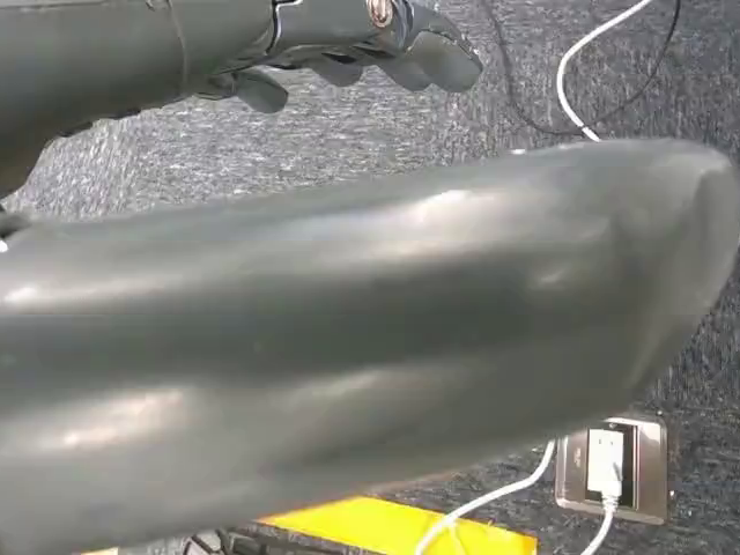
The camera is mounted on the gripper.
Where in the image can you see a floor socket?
608,464

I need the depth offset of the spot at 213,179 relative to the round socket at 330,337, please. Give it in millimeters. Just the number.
Round socket not found

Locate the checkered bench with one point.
Not found

